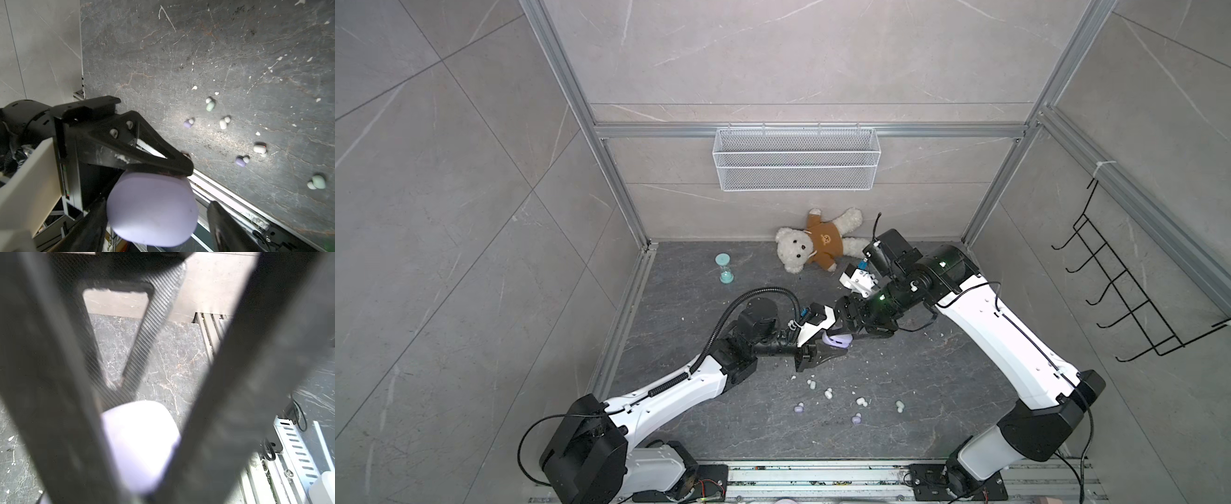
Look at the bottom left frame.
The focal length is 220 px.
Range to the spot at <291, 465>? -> The spot at <291, 465> has a depth from the camera of 41.0cm.
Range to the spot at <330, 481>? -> The spot at <330, 481> has a depth from the camera of 34.9cm.
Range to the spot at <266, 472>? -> The spot at <266, 472> has a depth from the camera of 39.8cm.
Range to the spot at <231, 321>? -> The spot at <231, 321> has a depth from the camera of 5.2cm.
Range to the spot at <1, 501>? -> The spot at <1, 501> has a depth from the camera of 28.7cm.
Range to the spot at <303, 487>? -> The spot at <303, 487> has a depth from the camera of 39.0cm.
